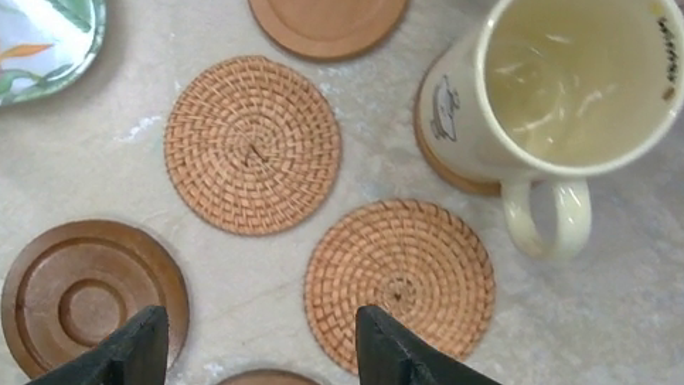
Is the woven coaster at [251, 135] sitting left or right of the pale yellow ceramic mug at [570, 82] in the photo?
Left
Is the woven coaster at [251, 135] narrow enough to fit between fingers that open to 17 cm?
Yes
